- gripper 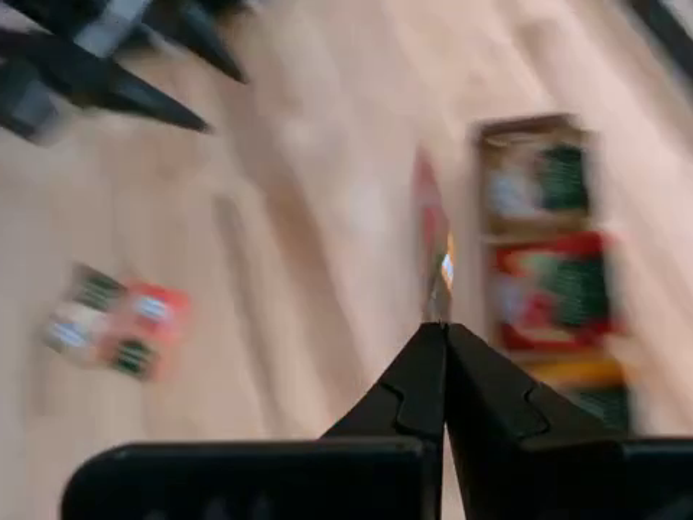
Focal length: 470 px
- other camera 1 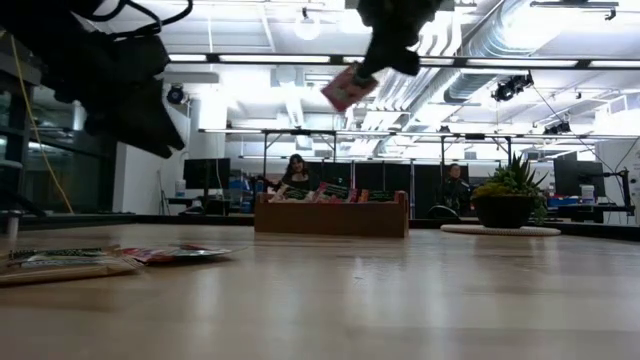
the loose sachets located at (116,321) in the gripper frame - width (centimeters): 7.5
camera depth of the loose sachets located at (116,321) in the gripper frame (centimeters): 41.6
